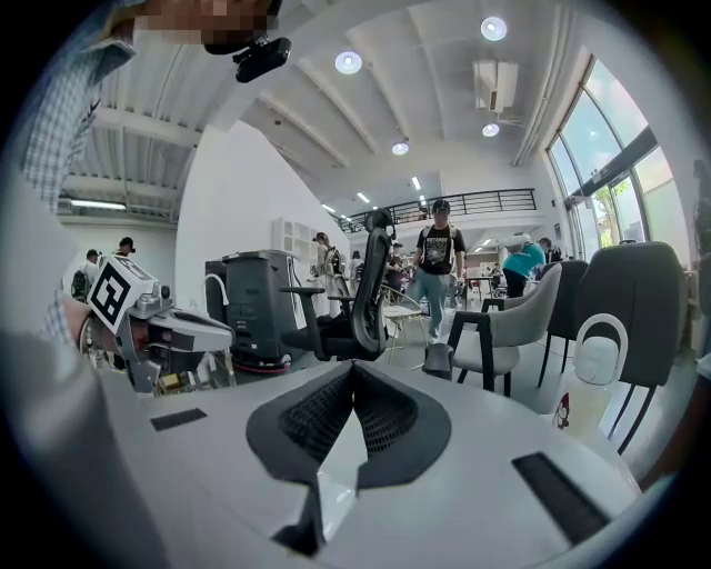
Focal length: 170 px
The depth of the point at 410,179 exceeds that of the point at 248,276 by 11.7 feet.
The point at 257,159 is at a depth of 7.4 feet.
Of the point at 331,258 and the point at 320,206, the shallower in depth is the point at 331,258.
The depth of the point at 247,285 is 4.1 feet.
The distance between the camera and the point at 286,136 comes out to 13.2 feet.
